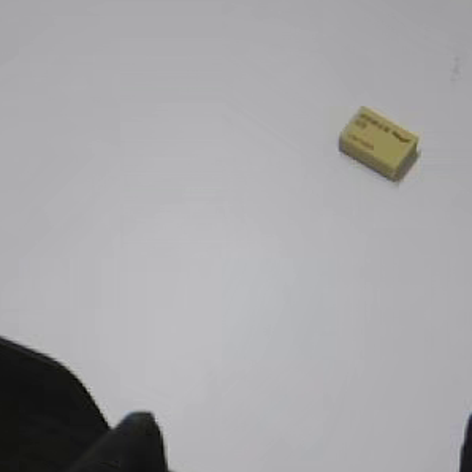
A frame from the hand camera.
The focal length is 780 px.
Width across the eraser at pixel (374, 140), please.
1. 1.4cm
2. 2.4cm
2
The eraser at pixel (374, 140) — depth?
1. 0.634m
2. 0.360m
2
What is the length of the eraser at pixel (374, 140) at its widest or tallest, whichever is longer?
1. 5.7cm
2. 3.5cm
2
